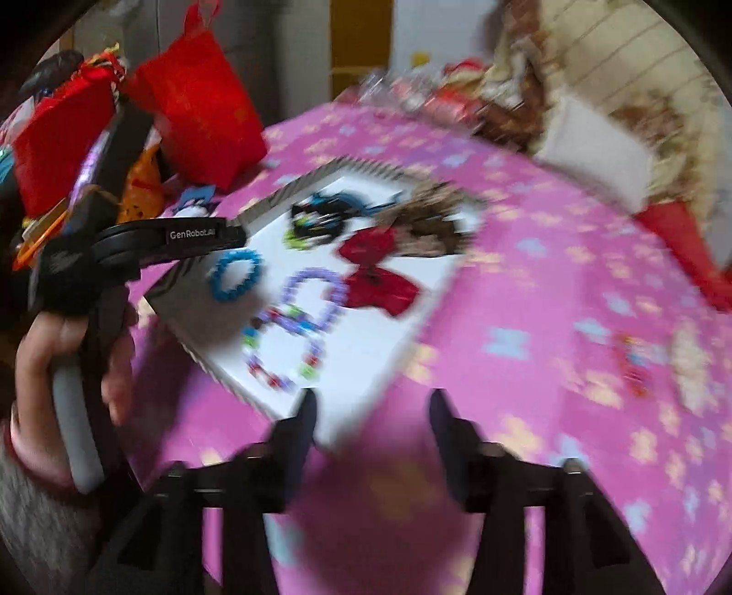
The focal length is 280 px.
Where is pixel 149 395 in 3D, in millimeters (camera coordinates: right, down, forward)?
(-185, 60, 180)

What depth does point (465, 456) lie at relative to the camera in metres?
0.07

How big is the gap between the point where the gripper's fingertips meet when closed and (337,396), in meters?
0.07

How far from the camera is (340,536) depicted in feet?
0.45

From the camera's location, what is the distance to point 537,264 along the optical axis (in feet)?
0.95

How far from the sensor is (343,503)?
0.492 feet

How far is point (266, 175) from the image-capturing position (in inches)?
15.75

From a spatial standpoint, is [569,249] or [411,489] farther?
[569,249]

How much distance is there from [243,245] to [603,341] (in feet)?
1.21

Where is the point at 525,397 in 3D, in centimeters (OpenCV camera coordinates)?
(12.3, 5.8, 19.3)

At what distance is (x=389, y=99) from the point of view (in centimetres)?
65.9

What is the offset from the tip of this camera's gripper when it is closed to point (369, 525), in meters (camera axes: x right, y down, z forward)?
(-0.001, 0.086, 0.012)

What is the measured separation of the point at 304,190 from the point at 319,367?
0.818ft

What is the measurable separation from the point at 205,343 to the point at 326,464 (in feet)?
0.47

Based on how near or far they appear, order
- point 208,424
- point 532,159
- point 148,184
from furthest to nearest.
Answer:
point 532,159 > point 148,184 > point 208,424

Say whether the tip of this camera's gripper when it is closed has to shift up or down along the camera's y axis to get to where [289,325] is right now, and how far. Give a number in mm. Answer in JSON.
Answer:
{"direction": "up", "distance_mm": 36}

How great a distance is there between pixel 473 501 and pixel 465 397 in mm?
138

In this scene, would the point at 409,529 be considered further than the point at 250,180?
No

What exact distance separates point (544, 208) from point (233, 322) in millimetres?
487

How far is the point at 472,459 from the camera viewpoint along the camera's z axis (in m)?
0.07

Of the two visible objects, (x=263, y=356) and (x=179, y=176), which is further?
(x=179, y=176)

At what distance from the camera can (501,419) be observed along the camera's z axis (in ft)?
0.60

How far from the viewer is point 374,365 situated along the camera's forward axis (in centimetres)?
20.7

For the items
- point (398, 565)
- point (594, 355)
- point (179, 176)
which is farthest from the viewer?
point (179, 176)

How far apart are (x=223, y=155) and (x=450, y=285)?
357mm

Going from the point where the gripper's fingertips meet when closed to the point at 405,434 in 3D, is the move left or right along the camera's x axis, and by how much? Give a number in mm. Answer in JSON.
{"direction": "right", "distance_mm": 24}

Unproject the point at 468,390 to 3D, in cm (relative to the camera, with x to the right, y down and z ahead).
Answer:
(7.4, 4.9, 19.7)
